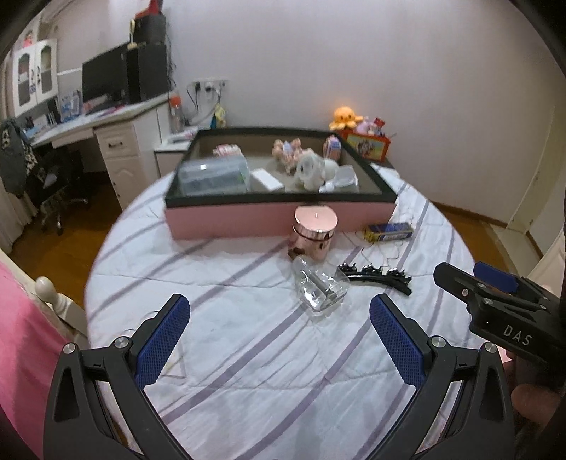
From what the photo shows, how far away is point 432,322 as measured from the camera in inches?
6.95

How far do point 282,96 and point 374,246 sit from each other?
1286 millimetres

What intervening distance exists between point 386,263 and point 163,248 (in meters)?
0.261

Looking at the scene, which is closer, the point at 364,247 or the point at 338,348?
the point at 338,348

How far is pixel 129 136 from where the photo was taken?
0.847 m

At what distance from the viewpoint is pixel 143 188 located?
42.76 inches

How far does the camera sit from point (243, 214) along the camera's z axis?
22.9 centimetres

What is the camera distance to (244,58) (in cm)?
101.0

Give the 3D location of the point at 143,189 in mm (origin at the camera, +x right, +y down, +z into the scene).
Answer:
(-789, -256, 1090)

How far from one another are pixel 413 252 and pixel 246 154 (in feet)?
1.100

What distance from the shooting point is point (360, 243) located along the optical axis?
0.260 metres

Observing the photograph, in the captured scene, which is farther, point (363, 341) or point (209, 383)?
point (363, 341)

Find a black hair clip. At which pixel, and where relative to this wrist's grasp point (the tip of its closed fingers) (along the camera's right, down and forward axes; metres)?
(376,276), offset (0.107, 0.012, 0.085)

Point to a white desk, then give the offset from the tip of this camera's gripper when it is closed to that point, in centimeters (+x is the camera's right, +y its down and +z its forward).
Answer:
(105, 127), offset (-91.2, -59.1, 65.5)

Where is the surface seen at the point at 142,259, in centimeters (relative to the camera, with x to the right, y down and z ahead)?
(-15.0, 3.0, 20.7)

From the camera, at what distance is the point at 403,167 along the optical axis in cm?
144.9

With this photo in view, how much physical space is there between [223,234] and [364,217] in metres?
0.172

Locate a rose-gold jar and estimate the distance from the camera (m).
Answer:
(314,232), 0.202 m

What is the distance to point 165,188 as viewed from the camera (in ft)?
1.020
